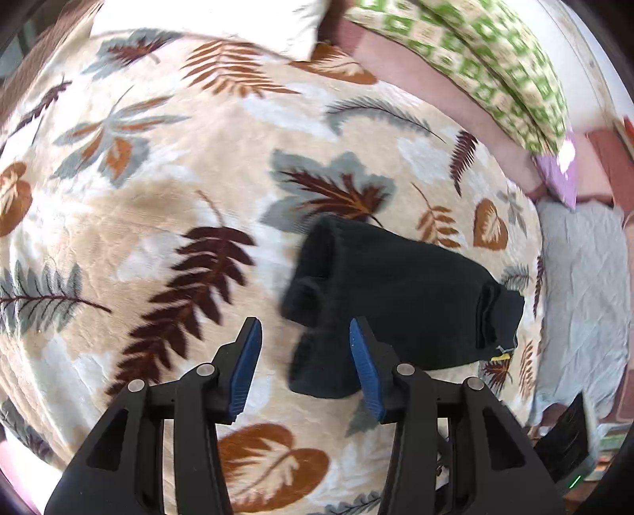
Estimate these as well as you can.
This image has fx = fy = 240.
Question: Which is the closer of the two, the spot at pixel (x=125, y=241) or the spot at pixel (x=440, y=254)?
Answer: the spot at pixel (x=125, y=241)

Question: The spot at pixel (x=176, y=105) from the spot at pixel (x=256, y=137), distance? In millimetres, please. Roughly is fine.
Answer: around 104 millimetres

Question: Tell me how far into the scene the spot at pixel (x=256, y=137) sits, measured from the camera. In millimetres, please. Roughly is fine.
Answer: around 226 millimetres

Question: Report the depth value at the spot at pixel (x=486, y=186). In millimetres, please. Roughly is fine.
Answer: around 380 millimetres

